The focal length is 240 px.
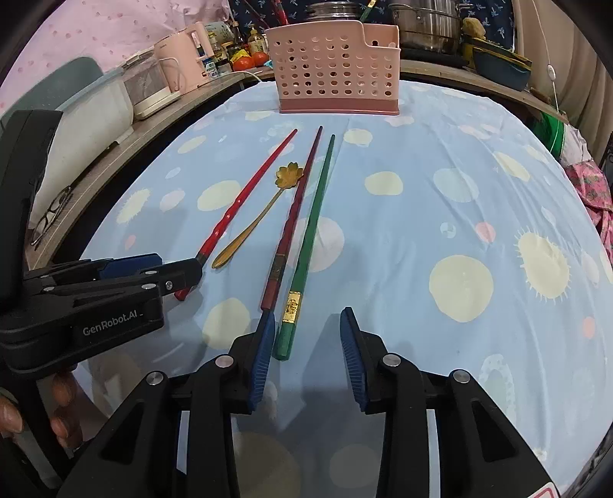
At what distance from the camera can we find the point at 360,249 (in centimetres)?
15.6

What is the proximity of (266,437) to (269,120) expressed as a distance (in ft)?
1.205

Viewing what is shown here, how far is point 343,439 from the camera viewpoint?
9.0cm

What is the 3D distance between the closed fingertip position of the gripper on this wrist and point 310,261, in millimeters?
43

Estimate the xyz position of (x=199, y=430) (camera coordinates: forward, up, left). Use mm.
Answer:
(46, -46, 29)

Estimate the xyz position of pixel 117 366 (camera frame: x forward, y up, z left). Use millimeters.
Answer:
(125, -84, 148)

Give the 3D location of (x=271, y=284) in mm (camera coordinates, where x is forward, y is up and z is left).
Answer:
(146, -17, 23)

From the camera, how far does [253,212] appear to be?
19.5 cm

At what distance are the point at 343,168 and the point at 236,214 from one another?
0.107m

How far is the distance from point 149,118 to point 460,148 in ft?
2.249

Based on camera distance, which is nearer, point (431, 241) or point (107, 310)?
point (107, 310)

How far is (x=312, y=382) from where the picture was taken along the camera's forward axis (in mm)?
111

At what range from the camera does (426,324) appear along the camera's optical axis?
11.9cm

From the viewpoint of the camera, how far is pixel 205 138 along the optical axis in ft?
1.040

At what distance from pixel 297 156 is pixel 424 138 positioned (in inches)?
5.87

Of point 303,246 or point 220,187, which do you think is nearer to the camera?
point 303,246

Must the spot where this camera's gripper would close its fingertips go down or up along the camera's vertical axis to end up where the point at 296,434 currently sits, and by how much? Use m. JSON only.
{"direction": "down", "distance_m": 0.052}

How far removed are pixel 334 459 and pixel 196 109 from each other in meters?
0.645

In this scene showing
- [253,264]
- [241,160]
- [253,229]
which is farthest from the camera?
[241,160]

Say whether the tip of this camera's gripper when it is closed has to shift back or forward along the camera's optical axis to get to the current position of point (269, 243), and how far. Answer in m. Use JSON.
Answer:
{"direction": "forward", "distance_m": 0.041}

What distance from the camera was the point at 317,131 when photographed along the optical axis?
262 mm

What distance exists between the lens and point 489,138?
227 millimetres

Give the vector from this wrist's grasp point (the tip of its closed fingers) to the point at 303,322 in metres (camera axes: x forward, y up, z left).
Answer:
(0.003, 0.000, 0.004)

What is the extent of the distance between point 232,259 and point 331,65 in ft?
0.949

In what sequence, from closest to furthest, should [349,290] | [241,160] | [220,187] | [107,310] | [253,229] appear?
[107,310] < [349,290] < [253,229] < [220,187] < [241,160]

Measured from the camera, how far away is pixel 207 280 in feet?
0.526
